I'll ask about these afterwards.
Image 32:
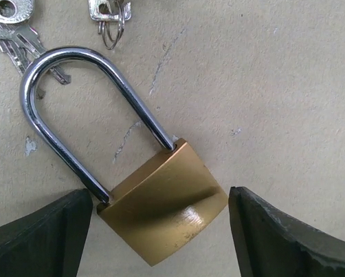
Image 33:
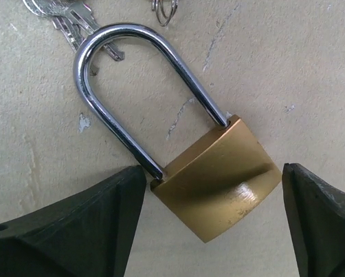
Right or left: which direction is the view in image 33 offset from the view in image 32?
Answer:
left
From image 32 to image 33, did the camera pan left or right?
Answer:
left
